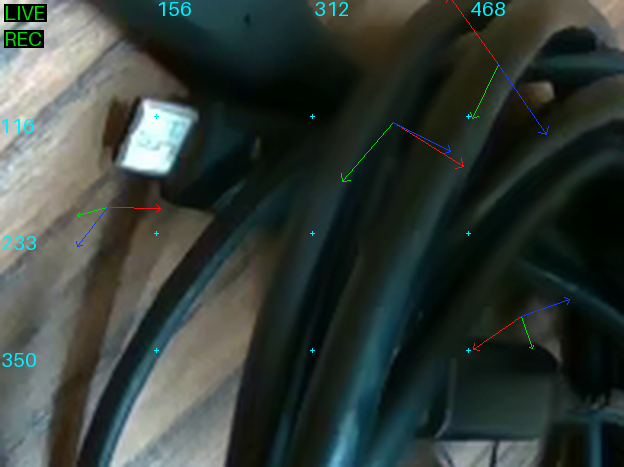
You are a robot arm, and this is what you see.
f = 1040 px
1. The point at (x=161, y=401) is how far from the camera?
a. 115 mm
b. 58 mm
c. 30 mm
a
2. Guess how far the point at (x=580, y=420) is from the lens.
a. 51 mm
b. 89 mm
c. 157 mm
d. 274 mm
c
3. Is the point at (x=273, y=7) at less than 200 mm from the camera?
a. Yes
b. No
a
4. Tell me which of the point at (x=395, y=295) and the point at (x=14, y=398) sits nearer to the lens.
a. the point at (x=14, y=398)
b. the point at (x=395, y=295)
b
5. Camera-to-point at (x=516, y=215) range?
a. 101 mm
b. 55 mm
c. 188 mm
a
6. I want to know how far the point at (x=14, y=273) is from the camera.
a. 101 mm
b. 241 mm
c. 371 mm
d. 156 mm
a
